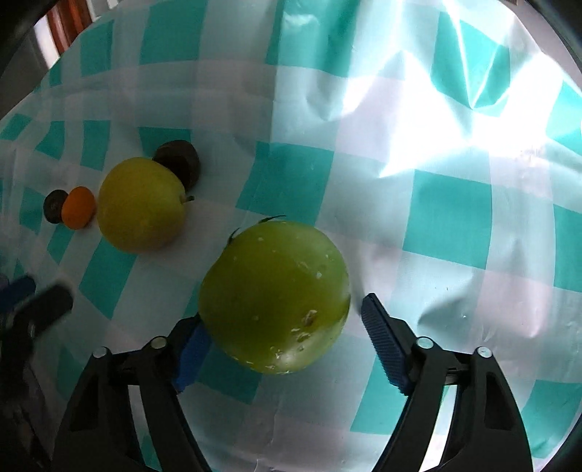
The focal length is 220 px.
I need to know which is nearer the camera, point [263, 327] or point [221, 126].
point [263, 327]
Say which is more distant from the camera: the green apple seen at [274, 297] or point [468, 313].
point [468, 313]
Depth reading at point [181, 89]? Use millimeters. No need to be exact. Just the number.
120
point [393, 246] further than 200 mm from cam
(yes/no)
no
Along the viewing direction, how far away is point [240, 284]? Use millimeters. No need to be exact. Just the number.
70
